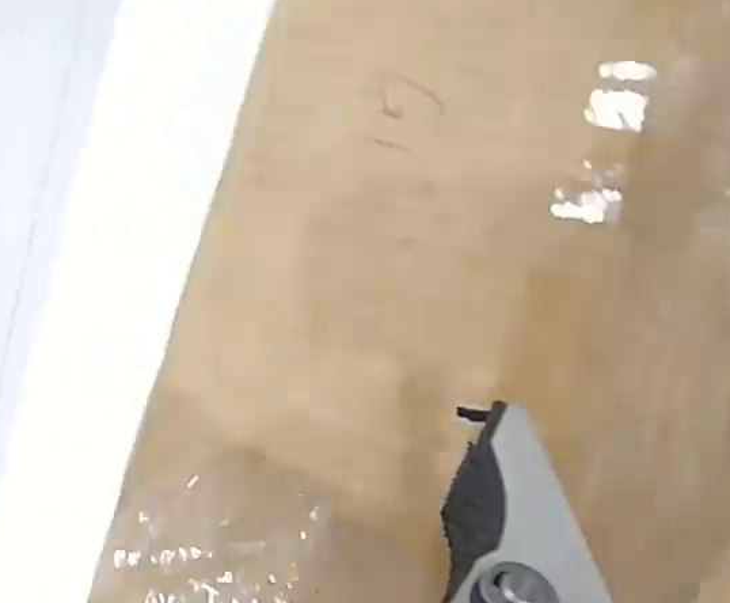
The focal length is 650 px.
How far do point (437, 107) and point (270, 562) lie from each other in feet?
0.38

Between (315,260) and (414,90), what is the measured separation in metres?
0.04

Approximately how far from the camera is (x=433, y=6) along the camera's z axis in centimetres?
17.1

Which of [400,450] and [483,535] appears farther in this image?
[400,450]

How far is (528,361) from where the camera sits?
0.15m

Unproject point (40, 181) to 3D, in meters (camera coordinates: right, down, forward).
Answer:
(-0.610, -0.245, 1.177)

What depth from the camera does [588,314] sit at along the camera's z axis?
0.511 feet

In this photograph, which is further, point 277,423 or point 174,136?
point 174,136

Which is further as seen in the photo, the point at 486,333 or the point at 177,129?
the point at 177,129

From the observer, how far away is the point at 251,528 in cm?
15.7

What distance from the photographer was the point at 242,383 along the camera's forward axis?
16.4 centimetres

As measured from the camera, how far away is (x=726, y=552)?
128mm

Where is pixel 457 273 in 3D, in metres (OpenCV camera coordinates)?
(0.020, -0.006, 0.160)

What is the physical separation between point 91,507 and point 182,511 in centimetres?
21.4

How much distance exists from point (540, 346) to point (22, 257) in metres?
1.22

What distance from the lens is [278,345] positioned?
0.16 meters

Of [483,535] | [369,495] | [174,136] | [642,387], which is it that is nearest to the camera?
[483,535]

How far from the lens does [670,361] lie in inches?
5.28

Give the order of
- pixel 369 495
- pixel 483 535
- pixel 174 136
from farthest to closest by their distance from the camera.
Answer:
pixel 174 136 → pixel 369 495 → pixel 483 535

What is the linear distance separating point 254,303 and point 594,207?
76mm

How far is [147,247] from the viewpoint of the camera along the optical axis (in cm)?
35.9

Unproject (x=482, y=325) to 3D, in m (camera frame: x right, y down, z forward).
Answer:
(0.025, 0.006, 0.157)

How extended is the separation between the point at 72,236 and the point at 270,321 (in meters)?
0.26
